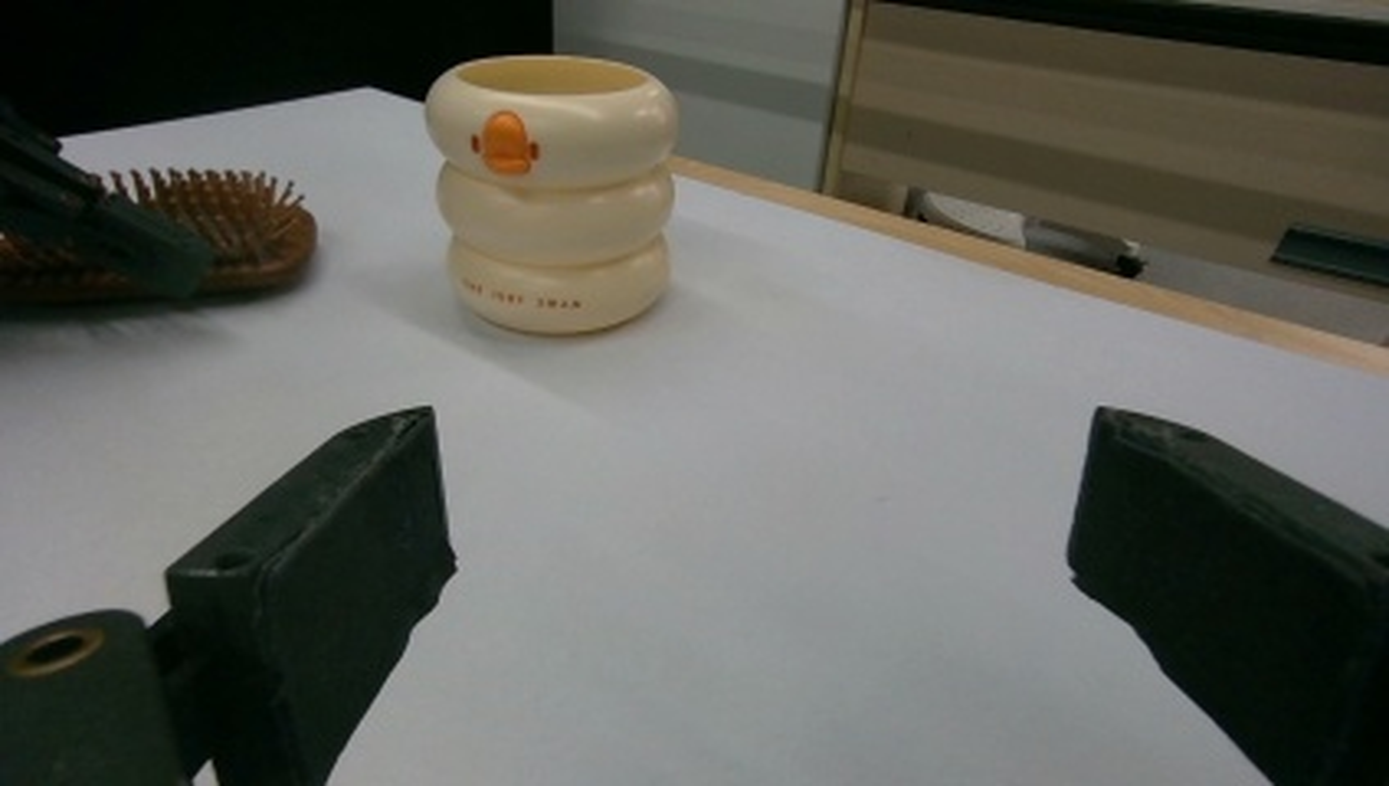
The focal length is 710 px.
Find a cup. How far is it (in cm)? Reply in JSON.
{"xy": [551, 122], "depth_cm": 25.6}
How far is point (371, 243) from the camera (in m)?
0.379
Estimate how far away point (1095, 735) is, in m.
0.172
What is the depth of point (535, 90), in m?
0.320
